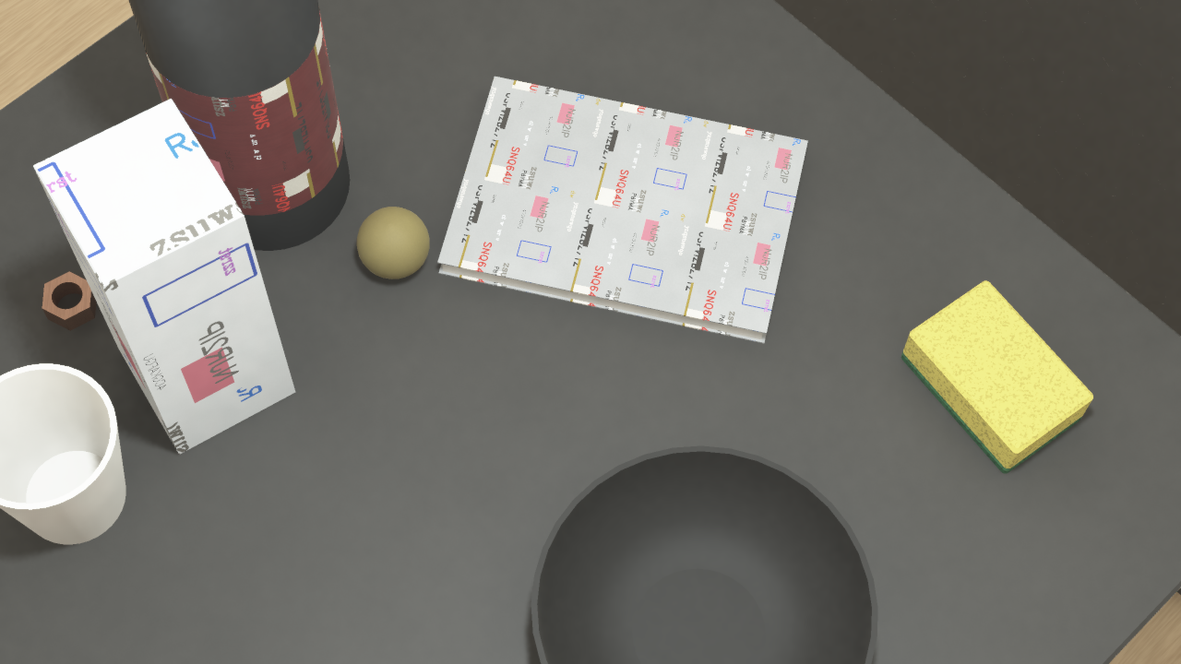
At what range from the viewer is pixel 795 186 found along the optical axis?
1.085 m

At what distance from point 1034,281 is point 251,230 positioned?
43.4cm

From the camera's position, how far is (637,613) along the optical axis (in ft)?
3.226

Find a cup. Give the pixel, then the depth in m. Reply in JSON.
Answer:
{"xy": [59, 454], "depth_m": 1.017}

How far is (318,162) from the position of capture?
102.6 centimetres

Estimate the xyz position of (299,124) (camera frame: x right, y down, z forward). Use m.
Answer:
(-0.148, -0.106, 0.982)

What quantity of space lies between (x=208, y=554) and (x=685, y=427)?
258 mm

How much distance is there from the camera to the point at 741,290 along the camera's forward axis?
3.465 feet

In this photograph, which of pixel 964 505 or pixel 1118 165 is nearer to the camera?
pixel 964 505

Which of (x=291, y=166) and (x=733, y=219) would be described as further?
(x=733, y=219)

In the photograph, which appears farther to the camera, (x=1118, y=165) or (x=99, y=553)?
(x=1118, y=165)

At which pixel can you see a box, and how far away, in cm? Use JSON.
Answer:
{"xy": [171, 272], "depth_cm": 87.1}

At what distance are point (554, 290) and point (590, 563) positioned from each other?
0.162 metres

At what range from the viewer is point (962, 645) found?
98.3cm

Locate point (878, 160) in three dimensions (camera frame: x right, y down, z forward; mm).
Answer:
(166, -99, 1110)

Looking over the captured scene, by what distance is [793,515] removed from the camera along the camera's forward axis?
38.79 inches

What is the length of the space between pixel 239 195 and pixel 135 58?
0.531ft

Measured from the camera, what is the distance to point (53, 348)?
1.048m

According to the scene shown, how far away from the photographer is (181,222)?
86.3cm
